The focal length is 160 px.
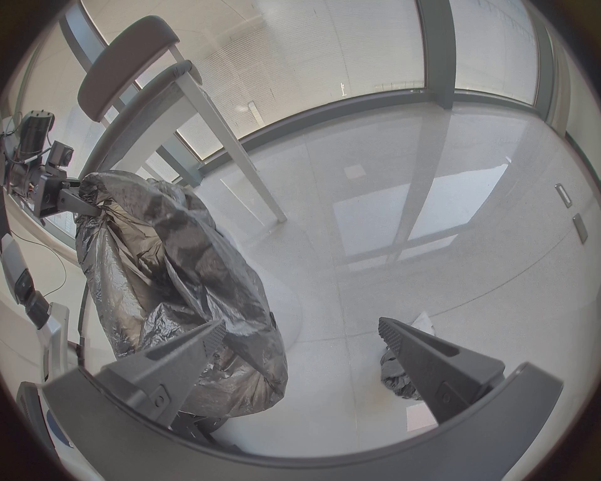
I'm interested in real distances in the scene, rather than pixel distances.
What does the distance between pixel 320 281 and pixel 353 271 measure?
3.09 inches

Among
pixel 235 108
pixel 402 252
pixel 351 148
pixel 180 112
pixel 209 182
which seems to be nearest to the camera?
pixel 180 112

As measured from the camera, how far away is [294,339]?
12.70 inches

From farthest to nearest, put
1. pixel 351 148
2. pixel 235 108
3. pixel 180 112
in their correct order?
pixel 235 108 → pixel 351 148 → pixel 180 112

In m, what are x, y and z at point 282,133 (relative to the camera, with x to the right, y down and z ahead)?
(-0.089, -0.553, 0.745)

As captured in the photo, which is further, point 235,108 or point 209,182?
point 209,182

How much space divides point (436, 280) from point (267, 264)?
1.350 ft

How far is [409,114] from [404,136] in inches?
8.93

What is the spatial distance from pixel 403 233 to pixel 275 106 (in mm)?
845

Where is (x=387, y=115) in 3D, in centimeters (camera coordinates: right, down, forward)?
(41.4, -59.1, 58.9)

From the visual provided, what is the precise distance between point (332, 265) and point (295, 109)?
82.4 centimetres

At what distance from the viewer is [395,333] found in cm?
7.3

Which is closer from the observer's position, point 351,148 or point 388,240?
point 388,240

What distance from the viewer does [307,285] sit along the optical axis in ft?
1.227

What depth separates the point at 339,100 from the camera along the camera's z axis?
66.9 cm

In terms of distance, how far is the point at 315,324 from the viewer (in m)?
0.325

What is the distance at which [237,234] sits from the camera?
0.534 m

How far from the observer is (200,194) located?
2.612 ft

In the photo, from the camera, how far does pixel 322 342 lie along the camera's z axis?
30.1 centimetres

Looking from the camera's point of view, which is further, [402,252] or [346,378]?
[402,252]

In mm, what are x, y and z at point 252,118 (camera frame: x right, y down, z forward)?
(-255, -651, 727)

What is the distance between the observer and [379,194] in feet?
1.355

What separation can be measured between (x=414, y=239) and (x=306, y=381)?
1.280ft
